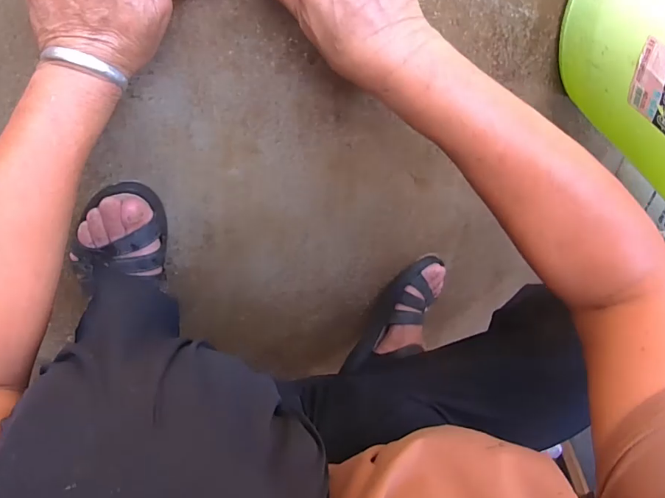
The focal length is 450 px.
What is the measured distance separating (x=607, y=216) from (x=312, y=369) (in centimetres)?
58.7

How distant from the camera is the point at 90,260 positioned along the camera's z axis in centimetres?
36.6

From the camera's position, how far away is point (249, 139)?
1.292 feet

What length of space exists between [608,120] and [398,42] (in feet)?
1.079

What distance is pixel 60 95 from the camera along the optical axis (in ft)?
0.703

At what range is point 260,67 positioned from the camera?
0.349 m

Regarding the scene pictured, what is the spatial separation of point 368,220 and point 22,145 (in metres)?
0.398

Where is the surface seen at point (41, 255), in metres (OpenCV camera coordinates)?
(-0.154, 0.007, 0.206)

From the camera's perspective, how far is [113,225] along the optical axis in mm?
364

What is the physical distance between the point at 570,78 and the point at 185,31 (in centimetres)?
44.6

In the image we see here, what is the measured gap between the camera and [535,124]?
24.9 cm

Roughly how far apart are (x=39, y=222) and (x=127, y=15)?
130 millimetres

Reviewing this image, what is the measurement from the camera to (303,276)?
0.568 meters

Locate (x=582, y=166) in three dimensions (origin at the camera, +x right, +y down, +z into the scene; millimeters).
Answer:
(157, -45, 246)

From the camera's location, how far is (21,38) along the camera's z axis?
241mm

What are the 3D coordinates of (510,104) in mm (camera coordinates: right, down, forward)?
(111, -82, 248)

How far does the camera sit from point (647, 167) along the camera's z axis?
15.83 inches
